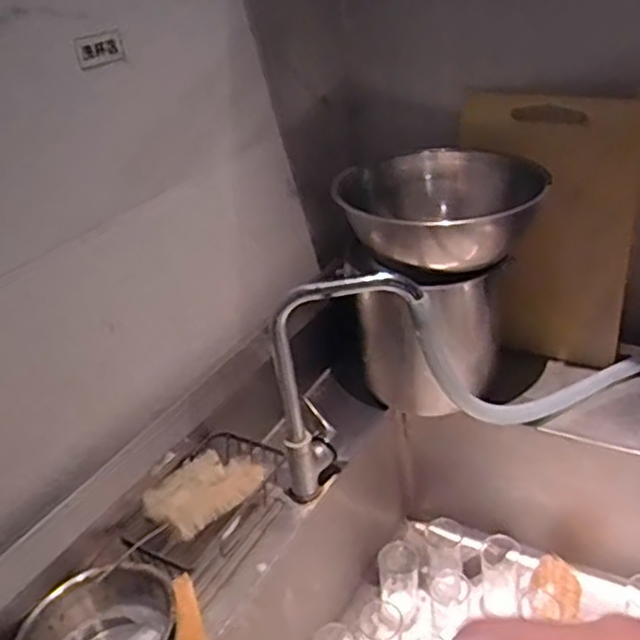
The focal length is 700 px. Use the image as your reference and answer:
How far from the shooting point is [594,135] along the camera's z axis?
45.32 inches

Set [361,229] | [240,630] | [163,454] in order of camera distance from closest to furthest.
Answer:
[240,630]
[163,454]
[361,229]

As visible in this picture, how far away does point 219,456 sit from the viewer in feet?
3.357

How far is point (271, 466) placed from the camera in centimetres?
101.0

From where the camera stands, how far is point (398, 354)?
1.165m

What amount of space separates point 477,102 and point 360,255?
415 mm

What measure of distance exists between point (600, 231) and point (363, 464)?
610 mm

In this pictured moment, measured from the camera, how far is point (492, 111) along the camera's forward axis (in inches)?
50.10

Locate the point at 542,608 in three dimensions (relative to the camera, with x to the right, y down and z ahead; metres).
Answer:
(0.342, 0.438, 1.085)

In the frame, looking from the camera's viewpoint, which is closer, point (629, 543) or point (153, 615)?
point (153, 615)

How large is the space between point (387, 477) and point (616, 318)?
52.0cm

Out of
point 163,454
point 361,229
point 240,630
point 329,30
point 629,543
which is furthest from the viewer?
point 329,30

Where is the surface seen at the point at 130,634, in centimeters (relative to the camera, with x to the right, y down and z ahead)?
(-20.9, 35.1, 84.9)

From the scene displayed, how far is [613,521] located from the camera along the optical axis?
46.76 inches

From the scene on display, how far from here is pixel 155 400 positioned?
0.978m

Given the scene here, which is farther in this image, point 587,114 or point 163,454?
point 587,114

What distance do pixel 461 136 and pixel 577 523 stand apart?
0.755 metres

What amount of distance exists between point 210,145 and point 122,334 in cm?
30.7

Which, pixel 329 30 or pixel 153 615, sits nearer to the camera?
pixel 153 615

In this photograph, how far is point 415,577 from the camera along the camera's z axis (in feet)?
3.927

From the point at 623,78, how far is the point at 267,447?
85.5 centimetres

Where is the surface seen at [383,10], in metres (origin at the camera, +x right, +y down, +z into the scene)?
(0.120, -0.593, 1.292)

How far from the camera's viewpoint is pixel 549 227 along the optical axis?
1211 millimetres
